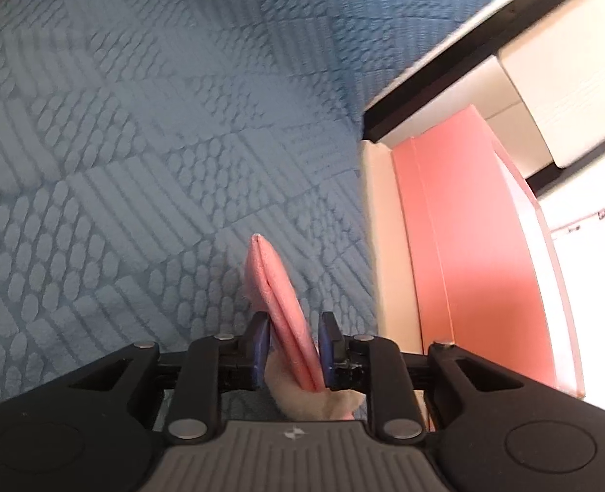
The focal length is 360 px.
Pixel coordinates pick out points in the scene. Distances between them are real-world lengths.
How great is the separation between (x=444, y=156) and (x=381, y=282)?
0.542 ft

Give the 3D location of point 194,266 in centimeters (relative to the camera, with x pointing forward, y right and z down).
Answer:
(21.3, -6.4, 1.2)

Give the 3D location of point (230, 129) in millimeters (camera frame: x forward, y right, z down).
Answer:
(277, -56, -92)

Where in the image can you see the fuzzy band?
(321,405)

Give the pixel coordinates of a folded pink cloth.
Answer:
(282, 300)

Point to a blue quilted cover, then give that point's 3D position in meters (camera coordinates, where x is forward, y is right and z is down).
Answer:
(127, 149), at (0.207, -0.110, -0.060)

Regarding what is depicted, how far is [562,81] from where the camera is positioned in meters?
0.359

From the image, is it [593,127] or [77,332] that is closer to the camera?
[77,332]

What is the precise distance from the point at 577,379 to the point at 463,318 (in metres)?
0.380

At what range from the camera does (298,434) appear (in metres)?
0.061

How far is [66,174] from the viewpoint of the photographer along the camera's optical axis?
0.175 meters

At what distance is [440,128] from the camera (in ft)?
1.293

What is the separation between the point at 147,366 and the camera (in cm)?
8.3

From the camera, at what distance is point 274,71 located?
1.137 feet

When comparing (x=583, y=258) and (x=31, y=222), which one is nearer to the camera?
(x=31, y=222)

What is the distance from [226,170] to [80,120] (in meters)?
0.110

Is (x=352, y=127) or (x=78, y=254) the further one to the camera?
(x=352, y=127)

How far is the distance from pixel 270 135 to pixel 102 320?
8.13 inches

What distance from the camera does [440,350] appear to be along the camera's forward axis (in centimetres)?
9.5

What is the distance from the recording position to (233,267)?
0.232m
